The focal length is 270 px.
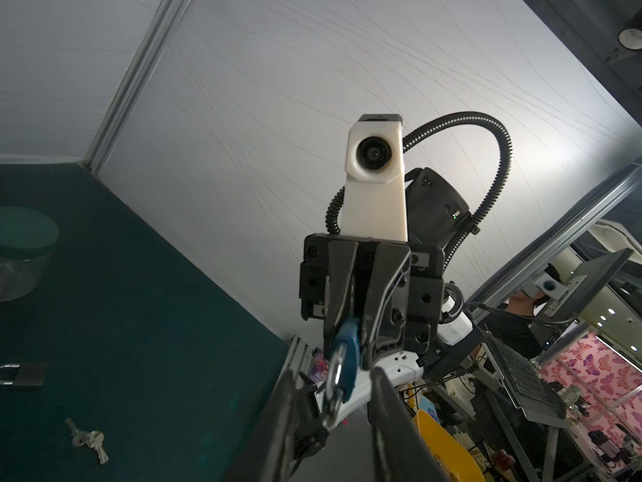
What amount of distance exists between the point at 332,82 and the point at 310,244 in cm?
56.3

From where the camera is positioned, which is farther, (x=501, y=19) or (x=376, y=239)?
(x=501, y=19)

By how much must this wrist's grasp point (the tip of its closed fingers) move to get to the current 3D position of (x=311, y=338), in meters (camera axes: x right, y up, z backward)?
(-0.031, -0.219, -0.718)

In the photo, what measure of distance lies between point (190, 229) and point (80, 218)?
0.775ft

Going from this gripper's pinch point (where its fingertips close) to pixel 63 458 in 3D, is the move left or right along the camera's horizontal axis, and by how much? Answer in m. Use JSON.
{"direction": "left", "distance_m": 0.319}

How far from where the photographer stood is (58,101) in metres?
0.598

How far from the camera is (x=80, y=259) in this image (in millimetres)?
546

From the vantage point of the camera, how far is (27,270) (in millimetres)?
407

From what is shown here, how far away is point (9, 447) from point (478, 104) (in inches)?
36.27

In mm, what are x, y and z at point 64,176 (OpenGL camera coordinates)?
(-609, 144, -662)

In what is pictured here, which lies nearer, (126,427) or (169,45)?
(126,427)

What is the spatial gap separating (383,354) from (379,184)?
9.7 cm

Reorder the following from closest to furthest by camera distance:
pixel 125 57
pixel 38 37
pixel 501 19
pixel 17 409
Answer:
pixel 17 409 < pixel 38 37 < pixel 501 19 < pixel 125 57

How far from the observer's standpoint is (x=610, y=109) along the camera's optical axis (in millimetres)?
550

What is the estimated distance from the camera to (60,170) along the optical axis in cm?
66.9

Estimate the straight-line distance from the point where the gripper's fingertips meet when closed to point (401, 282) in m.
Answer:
0.091

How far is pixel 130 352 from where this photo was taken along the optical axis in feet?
1.604

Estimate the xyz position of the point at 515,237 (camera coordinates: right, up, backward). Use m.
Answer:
(0.484, 0.008, -0.651)

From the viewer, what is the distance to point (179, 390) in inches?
19.64

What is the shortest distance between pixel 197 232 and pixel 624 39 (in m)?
2.588

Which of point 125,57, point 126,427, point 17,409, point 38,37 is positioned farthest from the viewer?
point 125,57

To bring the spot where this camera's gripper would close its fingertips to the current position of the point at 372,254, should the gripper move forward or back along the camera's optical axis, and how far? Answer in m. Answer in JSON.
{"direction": "forward", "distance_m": 0.086}

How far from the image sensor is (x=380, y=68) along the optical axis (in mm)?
609

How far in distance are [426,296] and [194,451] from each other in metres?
0.471

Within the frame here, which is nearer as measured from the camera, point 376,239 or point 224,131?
point 376,239

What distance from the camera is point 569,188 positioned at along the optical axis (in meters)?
0.603

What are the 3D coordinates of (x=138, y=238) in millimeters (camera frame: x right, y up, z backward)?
(-445, 7, -680)
